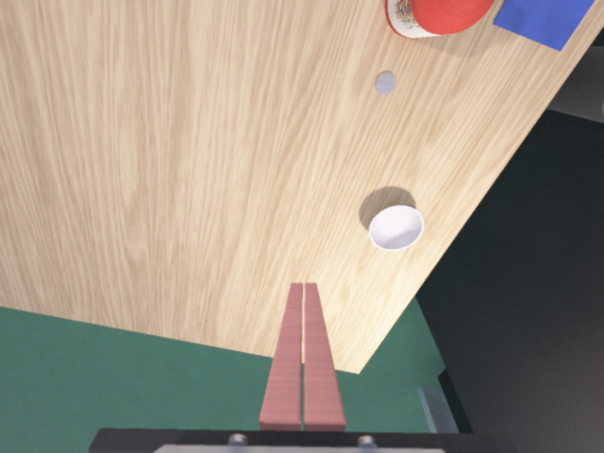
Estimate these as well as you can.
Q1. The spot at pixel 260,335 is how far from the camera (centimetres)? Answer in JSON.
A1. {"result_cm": 64.4}

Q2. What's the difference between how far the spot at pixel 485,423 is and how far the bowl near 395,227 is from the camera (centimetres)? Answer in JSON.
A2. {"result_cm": 18.5}

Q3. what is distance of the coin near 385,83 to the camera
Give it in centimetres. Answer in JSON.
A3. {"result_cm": 36.5}

